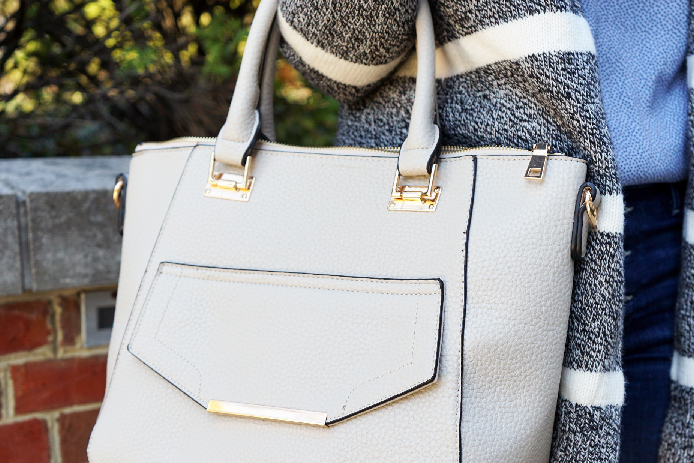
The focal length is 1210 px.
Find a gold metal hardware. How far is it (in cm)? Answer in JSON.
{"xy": [267, 412], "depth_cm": 83.1}
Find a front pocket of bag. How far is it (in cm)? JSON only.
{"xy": [288, 338], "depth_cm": 83.8}
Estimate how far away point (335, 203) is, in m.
0.86
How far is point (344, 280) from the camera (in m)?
0.84
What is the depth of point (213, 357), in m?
0.85
